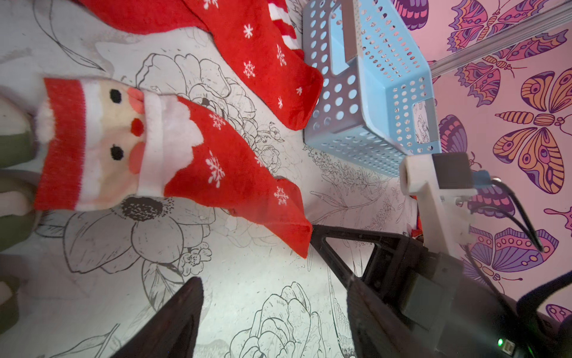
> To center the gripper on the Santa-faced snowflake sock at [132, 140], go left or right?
Left.
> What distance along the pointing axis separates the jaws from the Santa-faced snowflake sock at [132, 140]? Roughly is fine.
6cm.
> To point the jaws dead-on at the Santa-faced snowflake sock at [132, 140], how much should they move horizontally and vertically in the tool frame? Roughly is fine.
9cm left, 5cm up.
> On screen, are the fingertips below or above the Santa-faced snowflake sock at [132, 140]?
Below.
